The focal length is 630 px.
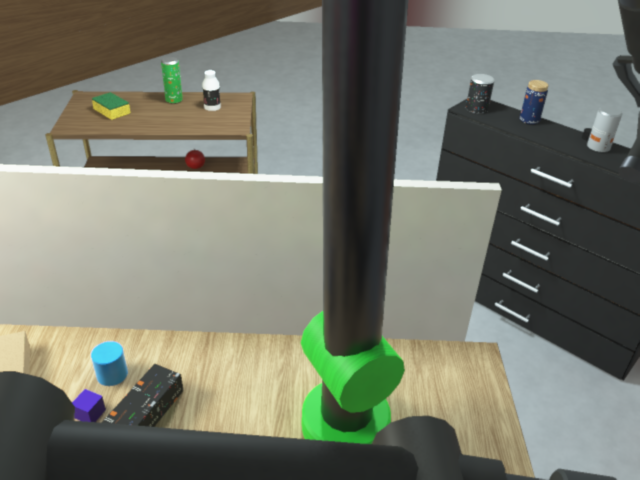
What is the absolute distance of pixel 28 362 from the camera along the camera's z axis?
36.38 inches

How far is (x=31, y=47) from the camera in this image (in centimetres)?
353.9

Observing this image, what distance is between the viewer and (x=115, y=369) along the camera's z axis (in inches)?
34.98

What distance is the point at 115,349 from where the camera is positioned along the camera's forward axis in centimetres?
89.6

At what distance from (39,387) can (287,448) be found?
0.20 metres

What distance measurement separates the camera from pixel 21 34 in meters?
3.47

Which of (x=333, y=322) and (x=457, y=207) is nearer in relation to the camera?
(x=333, y=322)

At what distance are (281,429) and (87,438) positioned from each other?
1.432 ft

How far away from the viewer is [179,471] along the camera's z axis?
18.36 inches

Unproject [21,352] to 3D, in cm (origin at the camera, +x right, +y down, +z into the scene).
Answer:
(-42.7, 16.1, 90.7)

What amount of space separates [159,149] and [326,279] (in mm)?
2711

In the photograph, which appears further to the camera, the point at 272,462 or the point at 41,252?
the point at 41,252

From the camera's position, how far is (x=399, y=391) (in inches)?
35.97

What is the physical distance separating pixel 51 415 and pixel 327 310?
0.33 metres

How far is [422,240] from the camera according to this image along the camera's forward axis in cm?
111.0

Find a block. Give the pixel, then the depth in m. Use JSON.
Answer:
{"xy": [89, 406], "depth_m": 0.839}

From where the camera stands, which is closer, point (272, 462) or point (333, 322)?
point (272, 462)

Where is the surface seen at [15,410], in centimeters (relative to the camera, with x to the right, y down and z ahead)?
(-20.7, 11.6, 43.1)
